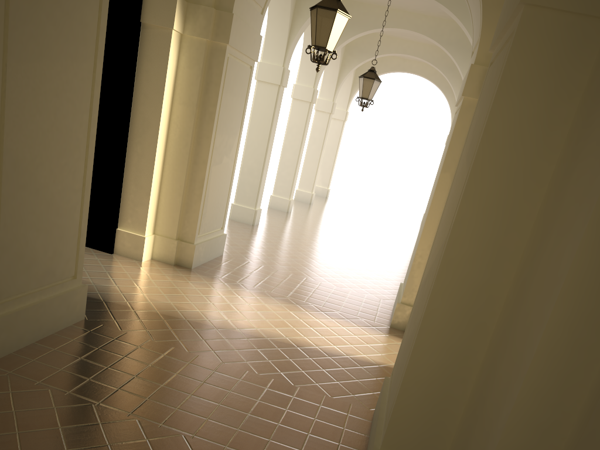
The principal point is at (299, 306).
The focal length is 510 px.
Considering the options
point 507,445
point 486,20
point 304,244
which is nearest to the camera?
point 507,445

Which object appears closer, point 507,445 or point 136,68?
point 507,445

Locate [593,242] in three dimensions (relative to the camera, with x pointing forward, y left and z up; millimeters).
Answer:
(2373, -1356, 299)

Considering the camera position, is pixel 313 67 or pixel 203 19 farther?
pixel 313 67

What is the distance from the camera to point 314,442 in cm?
468

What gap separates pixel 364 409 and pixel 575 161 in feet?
11.1

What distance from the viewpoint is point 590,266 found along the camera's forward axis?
7.89 feet

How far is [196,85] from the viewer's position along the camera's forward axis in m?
7.94

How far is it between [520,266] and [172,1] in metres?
6.60

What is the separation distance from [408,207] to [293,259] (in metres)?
20.7

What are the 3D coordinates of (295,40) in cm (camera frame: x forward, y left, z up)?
(1251, 12, 649)

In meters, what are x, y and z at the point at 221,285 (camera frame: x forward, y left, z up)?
(8.38, 1.28, 0.36)

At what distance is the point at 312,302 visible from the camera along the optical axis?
8.60m

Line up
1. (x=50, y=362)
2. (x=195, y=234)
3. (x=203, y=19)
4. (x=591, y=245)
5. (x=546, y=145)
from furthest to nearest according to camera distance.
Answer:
(x=195, y=234) > (x=203, y=19) > (x=50, y=362) > (x=546, y=145) > (x=591, y=245)

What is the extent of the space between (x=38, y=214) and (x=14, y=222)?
11.9 inches

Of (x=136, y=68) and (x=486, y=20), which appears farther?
(x=136, y=68)

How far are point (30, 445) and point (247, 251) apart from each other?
7.51m

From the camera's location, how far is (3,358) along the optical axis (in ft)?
15.8

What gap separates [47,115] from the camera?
180 inches

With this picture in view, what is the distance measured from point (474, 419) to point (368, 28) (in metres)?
15.2

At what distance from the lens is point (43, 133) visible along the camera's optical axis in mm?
4588

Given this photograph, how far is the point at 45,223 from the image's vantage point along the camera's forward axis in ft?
16.3

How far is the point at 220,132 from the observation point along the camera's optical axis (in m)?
8.47
